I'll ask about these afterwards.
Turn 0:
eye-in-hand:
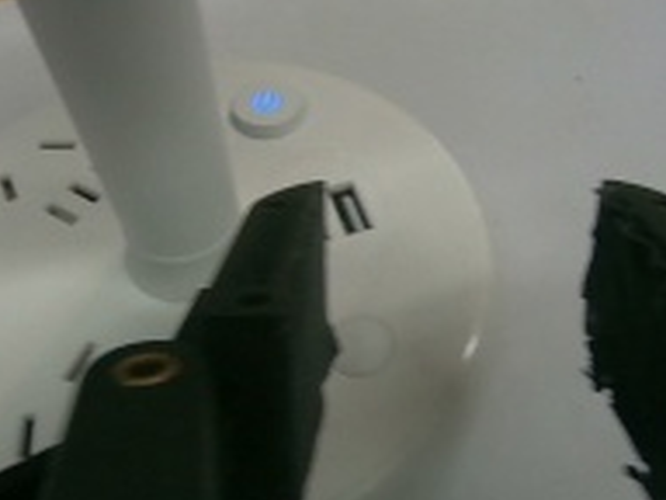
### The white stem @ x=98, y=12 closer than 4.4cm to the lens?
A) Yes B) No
B

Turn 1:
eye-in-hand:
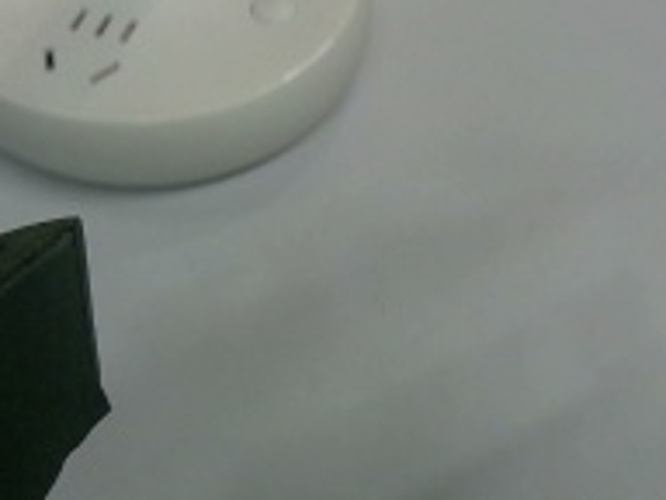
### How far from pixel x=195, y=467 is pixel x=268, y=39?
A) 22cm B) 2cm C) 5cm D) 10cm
D

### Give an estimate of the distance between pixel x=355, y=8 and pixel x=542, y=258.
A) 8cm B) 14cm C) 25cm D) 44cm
A

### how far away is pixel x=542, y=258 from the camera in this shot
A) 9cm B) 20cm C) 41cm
B

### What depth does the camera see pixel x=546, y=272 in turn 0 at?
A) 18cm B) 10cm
A

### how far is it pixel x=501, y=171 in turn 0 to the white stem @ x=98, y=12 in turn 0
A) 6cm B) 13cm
B

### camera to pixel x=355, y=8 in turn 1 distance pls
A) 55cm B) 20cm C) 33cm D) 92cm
B

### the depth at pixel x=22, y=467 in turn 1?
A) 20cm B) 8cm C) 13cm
B

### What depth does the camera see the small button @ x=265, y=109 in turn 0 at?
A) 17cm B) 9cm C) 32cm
A

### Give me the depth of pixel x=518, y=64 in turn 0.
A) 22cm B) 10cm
A

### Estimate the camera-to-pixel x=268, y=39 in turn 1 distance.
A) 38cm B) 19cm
B

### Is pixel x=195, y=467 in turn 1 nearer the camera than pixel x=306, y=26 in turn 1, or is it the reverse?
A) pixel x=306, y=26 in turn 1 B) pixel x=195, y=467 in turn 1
B

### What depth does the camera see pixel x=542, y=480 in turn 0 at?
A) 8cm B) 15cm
B

